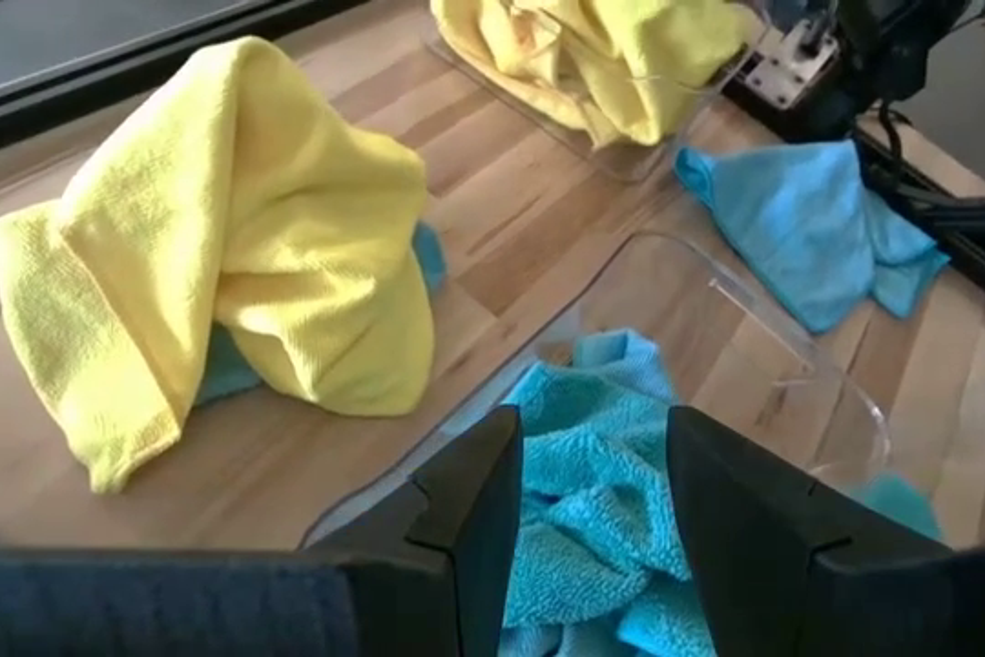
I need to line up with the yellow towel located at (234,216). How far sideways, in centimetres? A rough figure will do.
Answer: Left by 15 centimetres.
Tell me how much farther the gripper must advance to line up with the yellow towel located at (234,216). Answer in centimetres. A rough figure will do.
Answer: 17 centimetres.
